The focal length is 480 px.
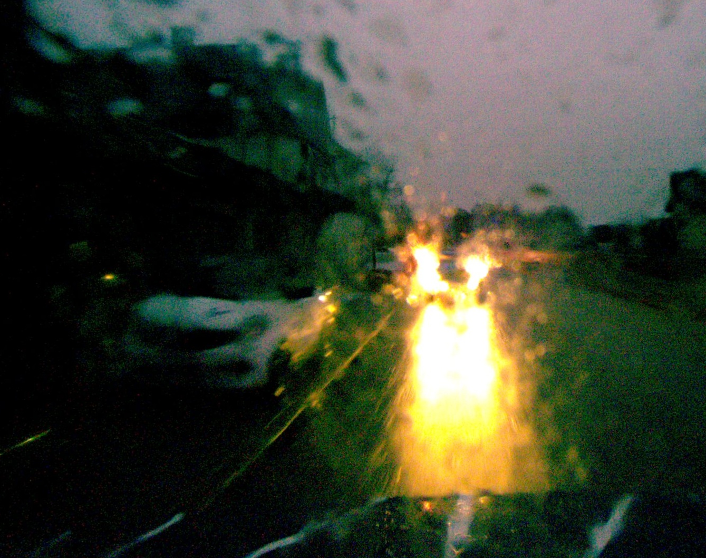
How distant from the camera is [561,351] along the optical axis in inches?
293

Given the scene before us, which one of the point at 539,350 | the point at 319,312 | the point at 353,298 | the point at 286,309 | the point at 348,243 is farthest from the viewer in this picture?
the point at 348,243

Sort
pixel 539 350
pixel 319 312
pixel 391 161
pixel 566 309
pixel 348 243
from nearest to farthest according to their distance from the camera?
pixel 319 312 < pixel 539 350 < pixel 566 309 < pixel 391 161 < pixel 348 243

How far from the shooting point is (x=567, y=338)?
845cm

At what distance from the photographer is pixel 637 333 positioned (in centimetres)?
840

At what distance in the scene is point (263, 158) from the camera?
17547mm

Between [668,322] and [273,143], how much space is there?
1362cm

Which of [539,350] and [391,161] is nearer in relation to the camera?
[539,350]

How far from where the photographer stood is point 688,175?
53.8 m

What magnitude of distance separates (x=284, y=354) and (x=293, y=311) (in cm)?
49

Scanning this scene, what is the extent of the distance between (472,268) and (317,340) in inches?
364

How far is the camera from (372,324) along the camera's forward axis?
11178 mm

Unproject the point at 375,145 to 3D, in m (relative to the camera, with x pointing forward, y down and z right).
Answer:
(18.02, -4.95, 0.89)

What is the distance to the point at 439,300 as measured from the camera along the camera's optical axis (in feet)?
48.7

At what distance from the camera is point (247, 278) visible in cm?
533

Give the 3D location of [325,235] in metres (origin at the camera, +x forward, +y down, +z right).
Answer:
(23.11, -2.01, -1.11)

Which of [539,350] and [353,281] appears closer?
[539,350]

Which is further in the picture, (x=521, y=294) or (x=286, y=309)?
(x=521, y=294)

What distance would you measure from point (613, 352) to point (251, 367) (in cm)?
549

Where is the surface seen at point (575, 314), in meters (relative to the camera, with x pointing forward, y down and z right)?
(11.39, 0.93, 5.63)

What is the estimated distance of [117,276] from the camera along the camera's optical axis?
9.11 m

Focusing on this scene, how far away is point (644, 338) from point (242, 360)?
6851 mm

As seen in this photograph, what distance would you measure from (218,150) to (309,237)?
14.8 feet
